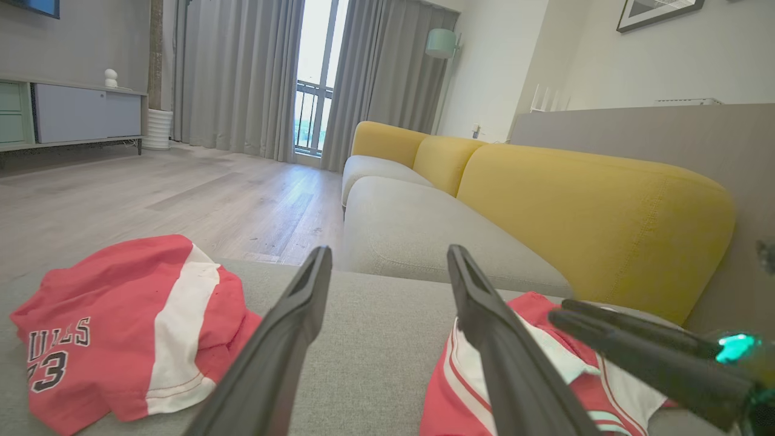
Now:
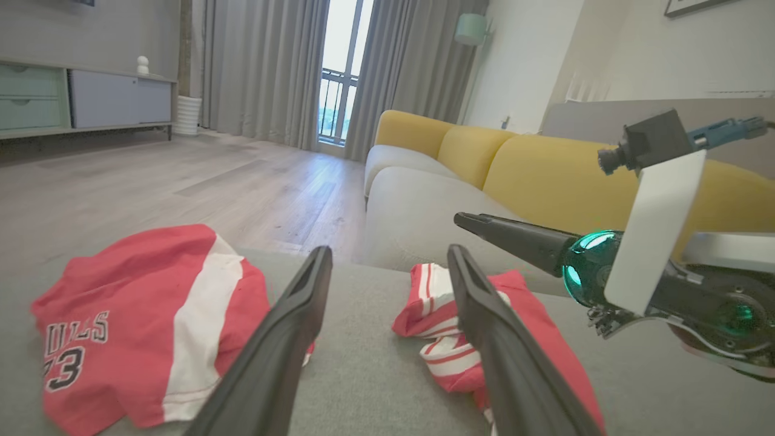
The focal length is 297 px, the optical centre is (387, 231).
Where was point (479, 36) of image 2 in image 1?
[449, 50]
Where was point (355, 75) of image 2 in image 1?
[330, 87]
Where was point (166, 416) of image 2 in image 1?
[149, 410]
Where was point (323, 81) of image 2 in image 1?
[298, 93]
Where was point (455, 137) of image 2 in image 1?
[429, 147]
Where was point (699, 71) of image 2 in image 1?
[649, 81]
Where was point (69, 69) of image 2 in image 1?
[33, 83]
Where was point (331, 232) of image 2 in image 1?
[309, 242]
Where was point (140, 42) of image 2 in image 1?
[107, 54]
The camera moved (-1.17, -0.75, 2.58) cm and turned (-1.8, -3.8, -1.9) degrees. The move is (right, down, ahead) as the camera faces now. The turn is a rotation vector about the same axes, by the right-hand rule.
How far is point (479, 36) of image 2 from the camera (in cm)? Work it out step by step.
In image 1: (449, 50)
Lens distortion: small
With the camera's turn undone = (449, 50) rotated by (1.8, 3.8, 1.9) degrees = (478, 36)
Disparity in x = 478 - 479 = -1 px, too small to triangulate
Depth ≈ 280.4 cm
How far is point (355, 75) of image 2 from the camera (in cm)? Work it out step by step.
In image 1: (330, 87)
Lens distortion: small
With the camera's turn undone = (330, 87) rotated by (1.8, 3.8, 1.9) degrees = (354, 75)
Disparity in x = 354 - 355 = -1 px, too small to triangulate
Depth ≈ 347.6 cm
